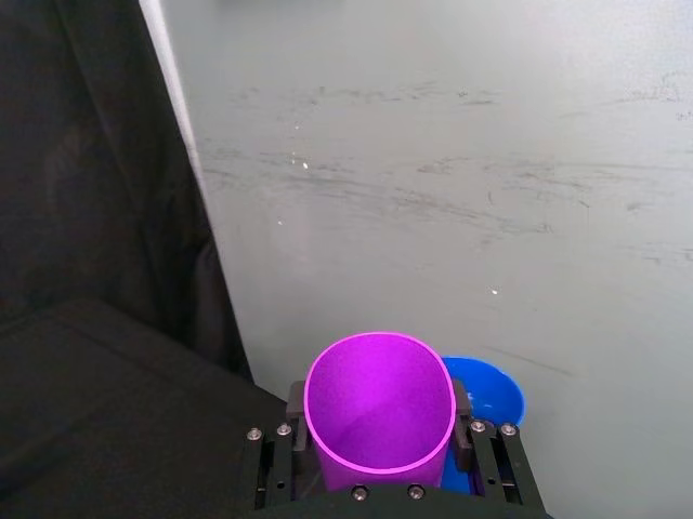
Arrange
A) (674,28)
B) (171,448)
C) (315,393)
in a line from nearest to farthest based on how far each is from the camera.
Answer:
(315,393), (674,28), (171,448)

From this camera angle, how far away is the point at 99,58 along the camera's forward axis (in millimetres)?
664

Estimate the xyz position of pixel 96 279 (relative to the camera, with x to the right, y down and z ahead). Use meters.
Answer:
(-0.434, 0.034, 0.740)

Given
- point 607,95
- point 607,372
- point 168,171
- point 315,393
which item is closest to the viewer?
point 315,393

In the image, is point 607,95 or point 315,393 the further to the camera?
point 607,95

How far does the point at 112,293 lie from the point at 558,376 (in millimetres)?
733

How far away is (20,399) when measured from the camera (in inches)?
19.62

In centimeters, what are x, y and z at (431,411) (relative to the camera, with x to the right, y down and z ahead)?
(3.2, 5.7, 16.0)

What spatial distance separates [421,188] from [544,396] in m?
0.321

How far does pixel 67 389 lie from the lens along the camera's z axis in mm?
509

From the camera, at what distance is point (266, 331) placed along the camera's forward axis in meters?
0.960

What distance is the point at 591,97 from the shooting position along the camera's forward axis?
15.80 inches

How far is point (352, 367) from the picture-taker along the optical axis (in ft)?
0.540

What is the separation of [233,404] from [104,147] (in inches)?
19.67

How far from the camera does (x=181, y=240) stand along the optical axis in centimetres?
85.8

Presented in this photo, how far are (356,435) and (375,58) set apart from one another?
0.482 m

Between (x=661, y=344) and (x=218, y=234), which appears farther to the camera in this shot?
(x=218, y=234)

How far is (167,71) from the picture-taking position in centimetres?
77.0

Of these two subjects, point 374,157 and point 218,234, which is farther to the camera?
point 218,234

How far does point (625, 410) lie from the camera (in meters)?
0.501

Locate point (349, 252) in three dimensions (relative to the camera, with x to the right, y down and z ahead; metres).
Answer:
(0.006, -0.013, 0.693)

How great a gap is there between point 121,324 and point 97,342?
0.044 m

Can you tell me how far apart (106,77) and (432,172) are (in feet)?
1.791
